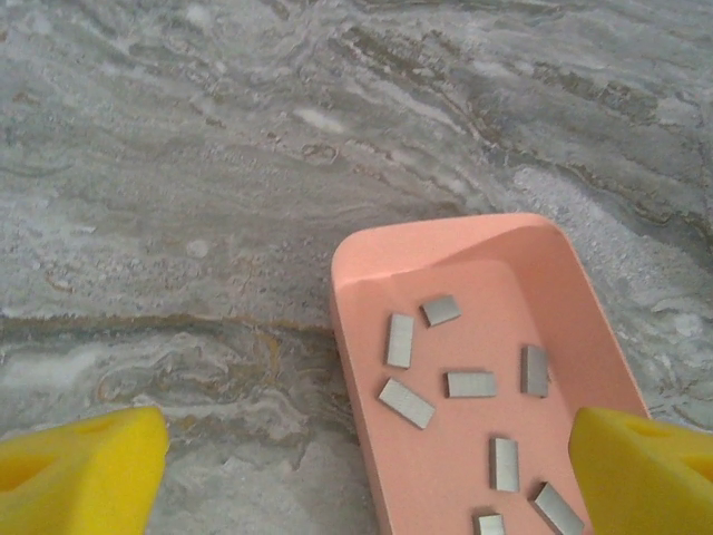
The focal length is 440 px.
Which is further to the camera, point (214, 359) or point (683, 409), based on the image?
point (683, 409)

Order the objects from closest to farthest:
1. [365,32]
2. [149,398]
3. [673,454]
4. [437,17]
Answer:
[673,454], [149,398], [365,32], [437,17]

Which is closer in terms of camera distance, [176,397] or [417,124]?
[176,397]

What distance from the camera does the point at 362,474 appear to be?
7.84 inches

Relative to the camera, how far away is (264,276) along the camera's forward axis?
0.741 feet

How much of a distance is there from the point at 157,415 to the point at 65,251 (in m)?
0.157

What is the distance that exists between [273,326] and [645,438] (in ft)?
0.558

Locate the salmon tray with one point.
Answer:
(359, 334)

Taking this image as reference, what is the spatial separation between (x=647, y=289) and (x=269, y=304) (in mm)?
245

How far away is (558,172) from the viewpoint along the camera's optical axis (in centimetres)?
31.1

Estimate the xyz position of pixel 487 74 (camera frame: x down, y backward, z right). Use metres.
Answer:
(-0.150, -0.336, 0.097)

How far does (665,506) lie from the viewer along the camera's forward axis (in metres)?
0.065

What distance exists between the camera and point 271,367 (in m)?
0.208

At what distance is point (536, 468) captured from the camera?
21.7 cm

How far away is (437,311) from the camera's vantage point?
23.3 centimetres

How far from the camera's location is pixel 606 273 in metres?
0.283

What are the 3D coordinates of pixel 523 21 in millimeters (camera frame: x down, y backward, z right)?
(-214, -376, 140)

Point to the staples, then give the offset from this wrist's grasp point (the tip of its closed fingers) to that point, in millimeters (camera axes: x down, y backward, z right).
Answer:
(471, 385), offset (24, -128, 54)

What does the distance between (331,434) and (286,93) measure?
8.14 inches
